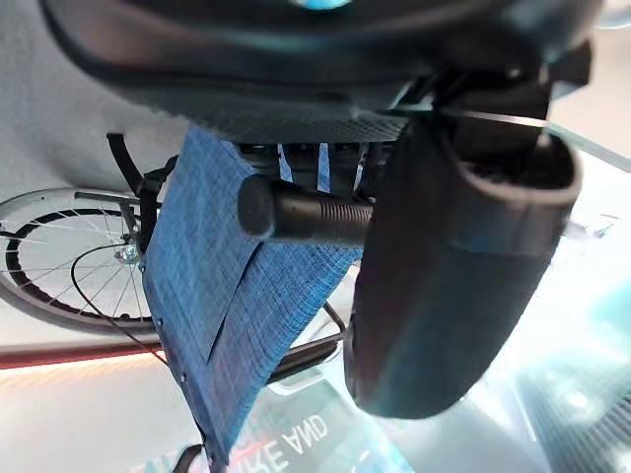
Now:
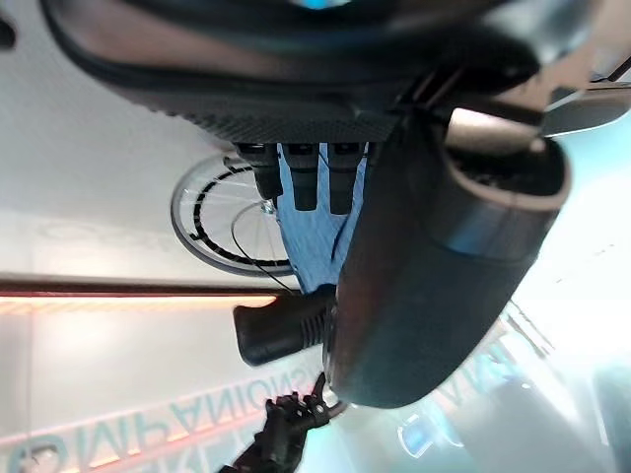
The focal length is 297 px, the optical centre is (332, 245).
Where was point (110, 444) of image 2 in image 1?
out of view
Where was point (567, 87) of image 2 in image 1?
on the gripper
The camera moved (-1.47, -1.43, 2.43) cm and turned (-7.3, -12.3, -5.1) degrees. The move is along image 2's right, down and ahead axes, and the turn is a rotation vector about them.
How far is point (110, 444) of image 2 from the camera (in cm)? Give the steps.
In image 1: out of view, so can't triangulate
Estimated depth ≈ 97.2 cm
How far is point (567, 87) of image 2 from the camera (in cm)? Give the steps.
In image 1: it moves with the camera, so can't triangulate
Estimated depth ≈ 5.0 cm
